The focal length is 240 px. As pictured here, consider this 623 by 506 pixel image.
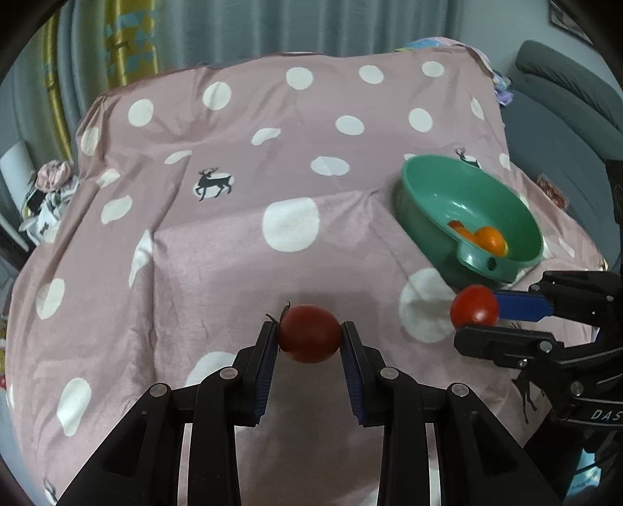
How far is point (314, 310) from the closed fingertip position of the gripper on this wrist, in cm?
2.1

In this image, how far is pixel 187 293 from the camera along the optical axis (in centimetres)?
22.0

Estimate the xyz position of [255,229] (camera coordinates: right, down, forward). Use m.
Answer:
(-0.060, -0.040, 0.260)

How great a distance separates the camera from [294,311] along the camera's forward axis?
0.114 m

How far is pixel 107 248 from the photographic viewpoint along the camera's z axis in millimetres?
252

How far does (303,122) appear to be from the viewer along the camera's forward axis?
476 mm

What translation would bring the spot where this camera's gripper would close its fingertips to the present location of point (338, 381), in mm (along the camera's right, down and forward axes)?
(23, 57, 43)

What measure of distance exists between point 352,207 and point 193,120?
16.95 inches

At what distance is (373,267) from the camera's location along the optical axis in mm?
242

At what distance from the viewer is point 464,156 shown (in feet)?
1.586

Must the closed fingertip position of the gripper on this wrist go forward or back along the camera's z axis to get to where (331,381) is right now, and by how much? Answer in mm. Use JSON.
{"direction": "forward", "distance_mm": 44}

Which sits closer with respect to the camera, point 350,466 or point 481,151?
point 350,466

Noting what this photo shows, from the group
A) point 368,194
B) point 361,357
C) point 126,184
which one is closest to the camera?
point 361,357

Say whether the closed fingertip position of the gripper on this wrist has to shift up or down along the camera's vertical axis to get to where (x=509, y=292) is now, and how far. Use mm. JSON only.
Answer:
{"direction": "up", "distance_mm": 19}

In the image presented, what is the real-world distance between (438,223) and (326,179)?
0.710 feet

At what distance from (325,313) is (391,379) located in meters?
0.050

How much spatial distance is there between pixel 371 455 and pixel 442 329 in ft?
0.393

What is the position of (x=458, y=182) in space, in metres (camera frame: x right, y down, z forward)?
(0.227, -0.128, 0.300)

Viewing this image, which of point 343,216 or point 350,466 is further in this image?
point 343,216

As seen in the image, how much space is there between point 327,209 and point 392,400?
245 millimetres

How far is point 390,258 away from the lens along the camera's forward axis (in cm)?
23.7

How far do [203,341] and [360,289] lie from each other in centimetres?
15.5

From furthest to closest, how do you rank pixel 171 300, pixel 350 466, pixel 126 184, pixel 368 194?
pixel 126 184 → pixel 368 194 → pixel 171 300 → pixel 350 466

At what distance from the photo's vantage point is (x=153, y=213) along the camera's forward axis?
0.298m

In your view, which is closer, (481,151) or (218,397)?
(218,397)

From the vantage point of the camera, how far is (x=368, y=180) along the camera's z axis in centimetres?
36.6

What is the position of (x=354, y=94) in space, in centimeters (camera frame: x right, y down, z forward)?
(11.2, -43.2, 48.6)
